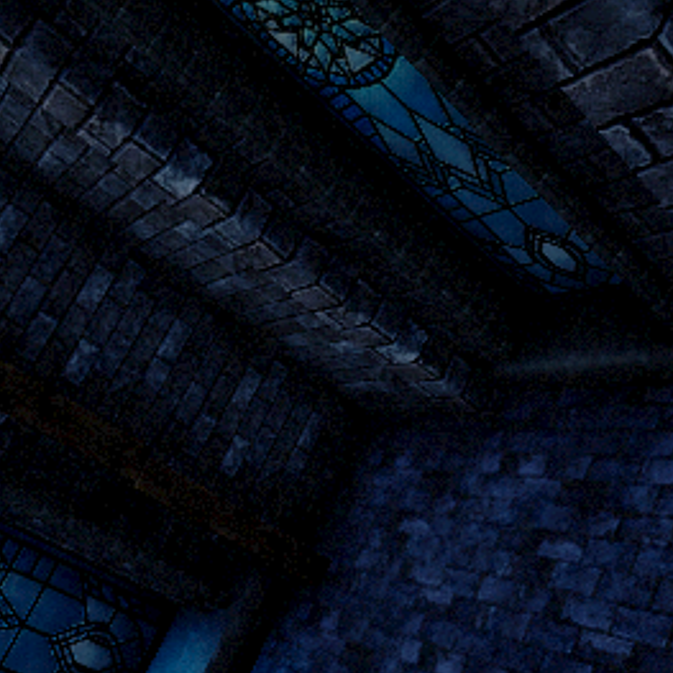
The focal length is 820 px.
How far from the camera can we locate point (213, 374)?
694cm

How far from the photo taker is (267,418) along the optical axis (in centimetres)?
716

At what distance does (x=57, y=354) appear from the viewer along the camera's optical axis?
6.28 meters

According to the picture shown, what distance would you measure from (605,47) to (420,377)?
3503 millimetres

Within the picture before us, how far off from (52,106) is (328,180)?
5.58 feet

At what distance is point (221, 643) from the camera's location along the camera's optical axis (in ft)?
20.7

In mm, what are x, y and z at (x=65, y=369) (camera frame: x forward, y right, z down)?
(6292, -2077, 294)

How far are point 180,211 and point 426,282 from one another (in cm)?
168

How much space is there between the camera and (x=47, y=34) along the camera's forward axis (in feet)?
15.7

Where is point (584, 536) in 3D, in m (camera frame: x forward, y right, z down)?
(4.95, 1.54, 1.26)

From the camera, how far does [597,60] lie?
2963 millimetres

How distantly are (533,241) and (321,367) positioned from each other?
268 cm

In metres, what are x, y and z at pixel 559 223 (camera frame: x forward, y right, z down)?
(4.70, 1.24, -0.59)

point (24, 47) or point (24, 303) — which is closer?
point (24, 47)

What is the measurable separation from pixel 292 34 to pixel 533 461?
3.17 metres

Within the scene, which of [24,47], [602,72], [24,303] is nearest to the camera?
[602,72]

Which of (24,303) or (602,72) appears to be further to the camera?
(24,303)

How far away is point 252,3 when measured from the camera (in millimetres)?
4327

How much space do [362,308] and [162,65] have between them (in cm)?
205

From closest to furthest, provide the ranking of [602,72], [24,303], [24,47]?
[602,72] → [24,47] → [24,303]

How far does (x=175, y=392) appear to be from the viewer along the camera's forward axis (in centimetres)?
674

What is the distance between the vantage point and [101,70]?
4920mm
